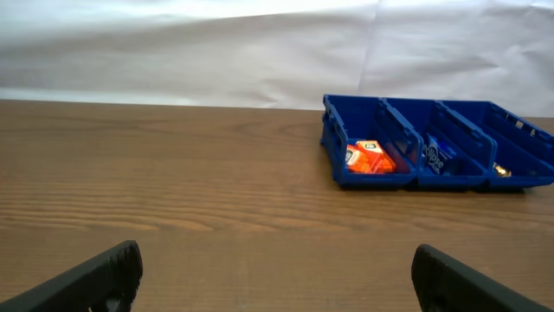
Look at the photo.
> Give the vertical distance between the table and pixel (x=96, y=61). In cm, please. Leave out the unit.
8.5
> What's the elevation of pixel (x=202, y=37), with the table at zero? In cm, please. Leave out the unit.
13.6
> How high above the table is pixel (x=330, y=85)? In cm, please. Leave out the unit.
5.7
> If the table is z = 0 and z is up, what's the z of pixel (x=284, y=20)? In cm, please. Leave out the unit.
17.2
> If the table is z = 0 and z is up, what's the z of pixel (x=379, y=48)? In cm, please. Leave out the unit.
13.2
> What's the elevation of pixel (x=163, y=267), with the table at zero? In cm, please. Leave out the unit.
0.0
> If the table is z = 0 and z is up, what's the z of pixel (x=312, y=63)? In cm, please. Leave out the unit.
9.8
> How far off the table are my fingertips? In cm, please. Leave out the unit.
16.0
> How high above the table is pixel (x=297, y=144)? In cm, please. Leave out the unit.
0.0
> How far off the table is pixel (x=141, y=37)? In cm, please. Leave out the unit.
13.1
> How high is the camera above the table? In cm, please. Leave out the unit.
24.3
